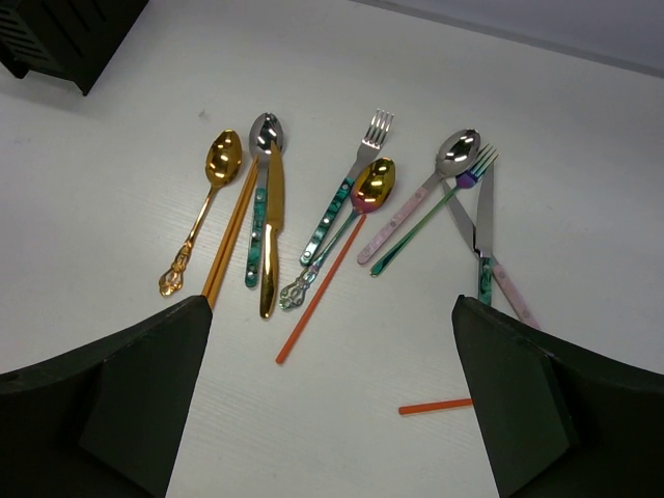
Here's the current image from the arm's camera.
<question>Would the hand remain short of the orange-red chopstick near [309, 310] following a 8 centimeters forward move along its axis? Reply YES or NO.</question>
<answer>YES</answer>
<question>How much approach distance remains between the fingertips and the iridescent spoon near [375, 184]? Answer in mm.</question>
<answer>Looks like 265 millimeters.</answer>
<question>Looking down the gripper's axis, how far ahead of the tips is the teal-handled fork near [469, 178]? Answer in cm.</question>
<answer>29.1 centimeters from the fingertips.</answer>
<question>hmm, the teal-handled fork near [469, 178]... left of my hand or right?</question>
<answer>My answer: right.</answer>
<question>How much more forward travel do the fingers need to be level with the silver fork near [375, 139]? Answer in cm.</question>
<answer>The silver fork near [375, 139] is 34.6 centimeters ahead.</answer>
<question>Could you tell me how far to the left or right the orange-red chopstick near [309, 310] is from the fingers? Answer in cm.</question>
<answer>About 2.1 centimeters to the left, I think.</answer>
